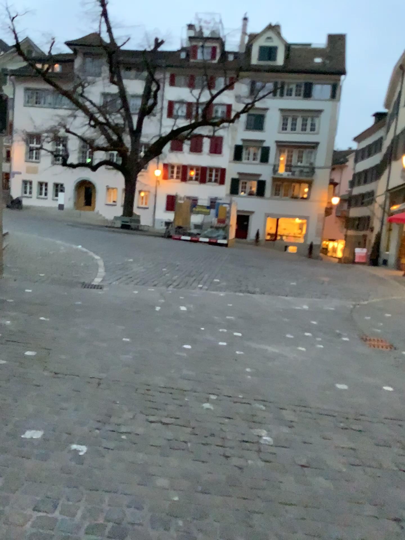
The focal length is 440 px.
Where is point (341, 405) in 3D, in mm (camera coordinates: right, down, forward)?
(1162, 1169, 3674)

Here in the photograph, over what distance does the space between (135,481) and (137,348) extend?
229 cm

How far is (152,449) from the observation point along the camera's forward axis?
2.58 meters

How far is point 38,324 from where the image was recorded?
4.82m

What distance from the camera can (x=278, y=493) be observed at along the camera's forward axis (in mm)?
2299

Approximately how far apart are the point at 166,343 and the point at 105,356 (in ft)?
2.70

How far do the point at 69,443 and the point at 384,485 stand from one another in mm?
1801

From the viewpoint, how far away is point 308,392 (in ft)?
12.7

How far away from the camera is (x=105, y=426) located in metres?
2.79

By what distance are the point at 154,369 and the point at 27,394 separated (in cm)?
116

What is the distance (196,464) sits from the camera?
97.6 inches

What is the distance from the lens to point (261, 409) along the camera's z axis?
133 inches

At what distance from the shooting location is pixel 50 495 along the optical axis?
2053mm

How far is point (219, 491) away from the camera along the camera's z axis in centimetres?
226

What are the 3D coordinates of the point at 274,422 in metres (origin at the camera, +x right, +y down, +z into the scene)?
(0.52, 1.13, 3.18)

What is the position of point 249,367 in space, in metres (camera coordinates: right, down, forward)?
(0.47, 1.02, 4.37)
